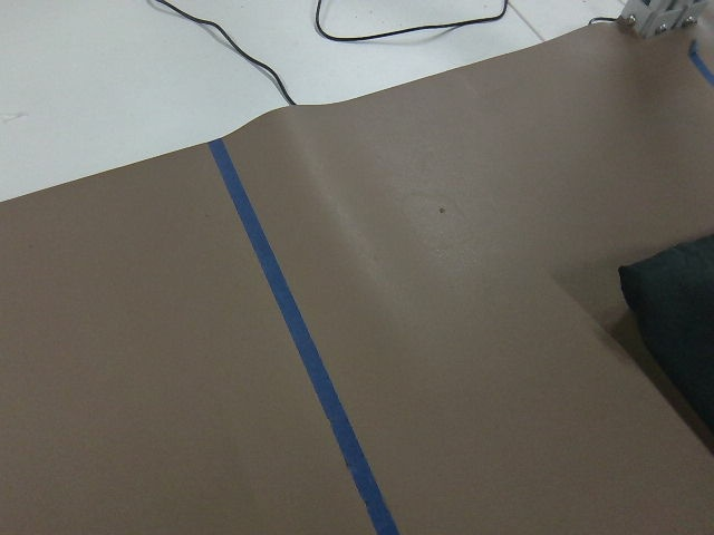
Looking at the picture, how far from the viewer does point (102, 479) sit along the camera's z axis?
0.259 m

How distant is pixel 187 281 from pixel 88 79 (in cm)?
34.3

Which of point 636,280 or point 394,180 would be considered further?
point 394,180

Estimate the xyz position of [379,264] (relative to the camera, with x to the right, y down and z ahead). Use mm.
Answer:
(14, -4, 327)

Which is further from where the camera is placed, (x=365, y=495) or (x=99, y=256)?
(x=99, y=256)

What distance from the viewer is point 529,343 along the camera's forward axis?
1.009 ft

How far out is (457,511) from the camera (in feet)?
0.859

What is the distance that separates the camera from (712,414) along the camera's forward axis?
11.32 inches

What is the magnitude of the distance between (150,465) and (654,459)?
0.266m

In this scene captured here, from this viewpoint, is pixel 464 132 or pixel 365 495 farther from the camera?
pixel 464 132

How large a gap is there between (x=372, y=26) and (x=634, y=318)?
1.463ft

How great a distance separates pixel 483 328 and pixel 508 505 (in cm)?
9.7

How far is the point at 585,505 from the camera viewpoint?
0.874ft

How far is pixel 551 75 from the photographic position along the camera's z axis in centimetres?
41.9

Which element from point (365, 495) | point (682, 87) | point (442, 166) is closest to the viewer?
point (365, 495)

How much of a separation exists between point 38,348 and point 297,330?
0.144 m

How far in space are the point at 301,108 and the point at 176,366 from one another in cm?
20.5

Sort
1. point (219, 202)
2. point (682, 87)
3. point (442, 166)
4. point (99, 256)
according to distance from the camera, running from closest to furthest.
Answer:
point (99, 256), point (219, 202), point (442, 166), point (682, 87)

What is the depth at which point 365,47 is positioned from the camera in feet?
1.906

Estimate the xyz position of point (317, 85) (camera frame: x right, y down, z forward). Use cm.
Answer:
(-4.2, -19.6, 54.7)

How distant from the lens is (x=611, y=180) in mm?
371

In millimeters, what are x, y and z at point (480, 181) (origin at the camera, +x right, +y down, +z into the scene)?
(86, -63, 364)

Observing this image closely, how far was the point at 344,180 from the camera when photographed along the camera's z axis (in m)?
0.357
